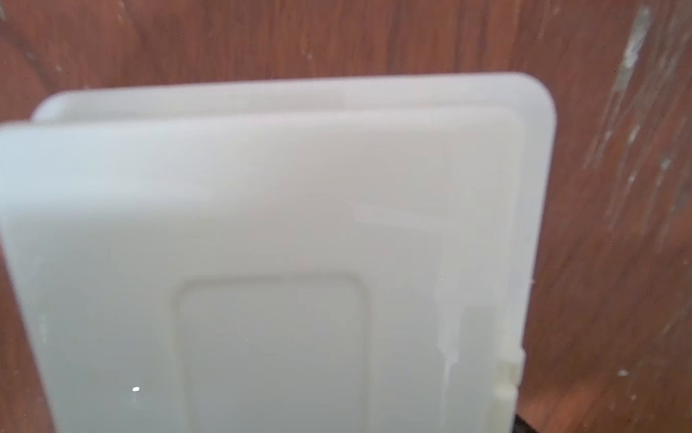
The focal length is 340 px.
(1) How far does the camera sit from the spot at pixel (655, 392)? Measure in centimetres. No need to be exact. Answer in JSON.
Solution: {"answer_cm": 11}
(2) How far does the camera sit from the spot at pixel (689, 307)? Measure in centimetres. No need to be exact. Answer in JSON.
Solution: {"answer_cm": 10}
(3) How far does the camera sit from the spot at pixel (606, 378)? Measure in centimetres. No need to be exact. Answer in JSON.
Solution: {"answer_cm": 10}
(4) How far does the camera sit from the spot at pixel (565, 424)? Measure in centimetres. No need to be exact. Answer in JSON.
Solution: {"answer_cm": 11}
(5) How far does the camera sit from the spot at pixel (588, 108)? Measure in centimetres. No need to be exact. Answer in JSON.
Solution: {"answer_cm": 8}
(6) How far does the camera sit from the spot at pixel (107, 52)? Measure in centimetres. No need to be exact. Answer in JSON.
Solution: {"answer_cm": 7}
